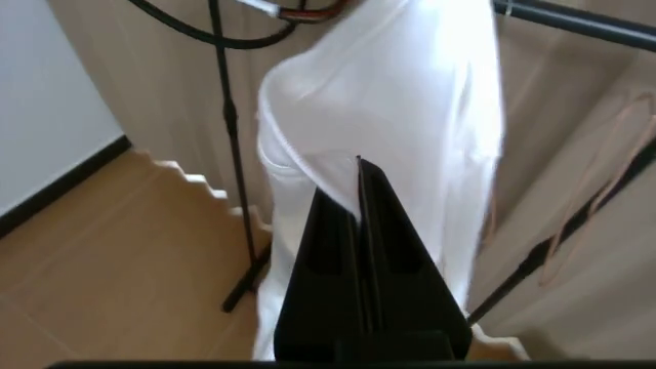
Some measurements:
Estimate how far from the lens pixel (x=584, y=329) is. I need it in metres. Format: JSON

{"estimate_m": 0.97}

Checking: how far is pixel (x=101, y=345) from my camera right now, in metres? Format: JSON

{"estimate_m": 1.19}

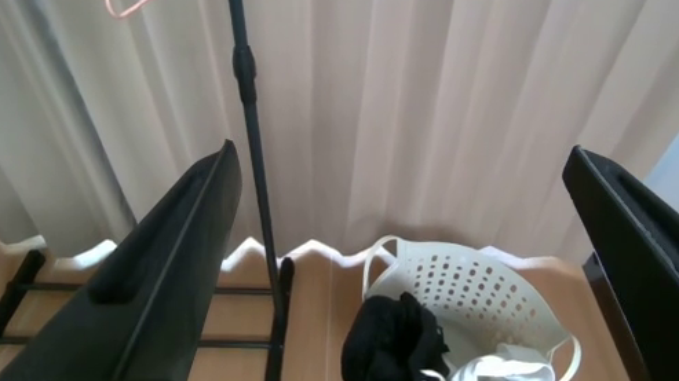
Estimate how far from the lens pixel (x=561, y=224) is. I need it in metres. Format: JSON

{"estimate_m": 1.30}

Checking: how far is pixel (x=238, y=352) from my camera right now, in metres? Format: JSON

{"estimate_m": 1.22}

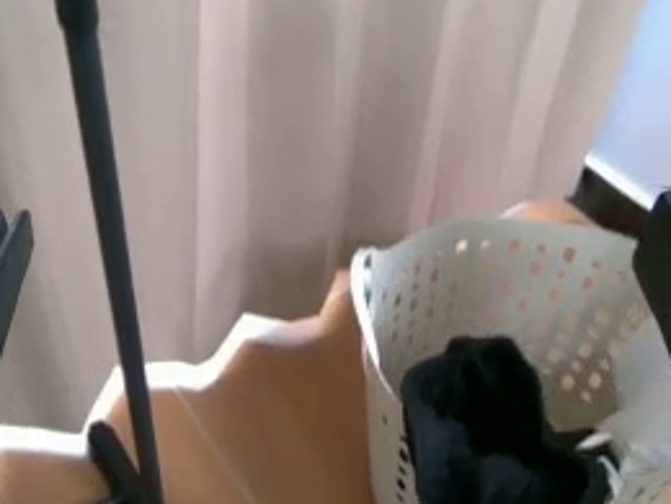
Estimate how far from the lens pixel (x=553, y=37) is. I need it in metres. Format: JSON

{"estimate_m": 1.28}

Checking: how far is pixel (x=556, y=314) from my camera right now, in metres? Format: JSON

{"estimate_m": 1.15}

